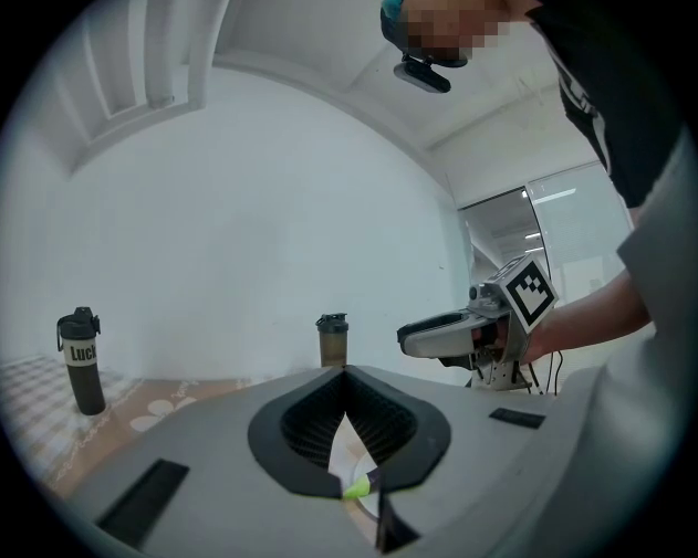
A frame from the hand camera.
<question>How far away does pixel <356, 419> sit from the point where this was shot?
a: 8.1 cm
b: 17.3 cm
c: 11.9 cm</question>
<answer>a</answer>
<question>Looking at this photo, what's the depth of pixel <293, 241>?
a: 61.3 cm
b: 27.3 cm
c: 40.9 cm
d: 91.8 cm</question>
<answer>a</answer>
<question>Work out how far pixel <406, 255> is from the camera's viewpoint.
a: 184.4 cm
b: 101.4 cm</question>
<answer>b</answer>
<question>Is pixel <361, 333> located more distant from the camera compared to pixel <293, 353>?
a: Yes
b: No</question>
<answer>a</answer>
